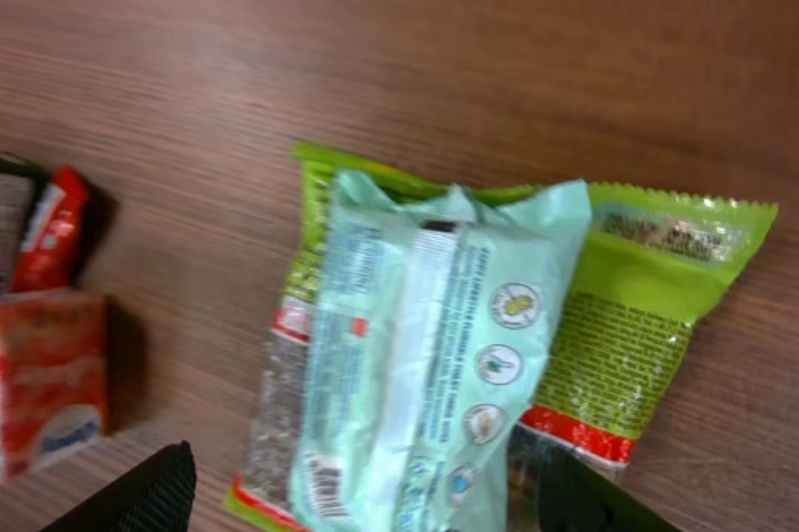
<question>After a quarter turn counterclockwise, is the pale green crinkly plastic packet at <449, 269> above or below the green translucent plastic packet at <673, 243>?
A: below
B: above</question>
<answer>A</answer>
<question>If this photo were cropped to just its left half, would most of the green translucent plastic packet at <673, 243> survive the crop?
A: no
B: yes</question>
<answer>A</answer>
